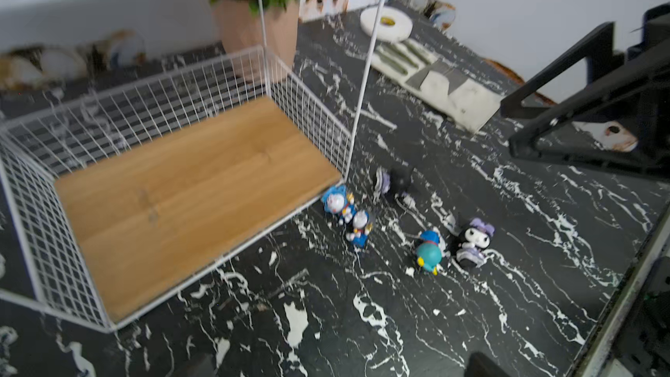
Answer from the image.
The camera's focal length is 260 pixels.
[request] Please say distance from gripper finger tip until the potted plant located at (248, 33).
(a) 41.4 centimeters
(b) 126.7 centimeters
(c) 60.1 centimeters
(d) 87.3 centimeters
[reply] (a) 41.4 centimeters
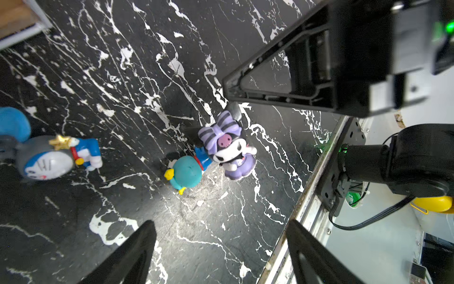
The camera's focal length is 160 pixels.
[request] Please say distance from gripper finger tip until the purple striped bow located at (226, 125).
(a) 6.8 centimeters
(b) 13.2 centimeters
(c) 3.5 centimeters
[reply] (a) 6.8 centimeters
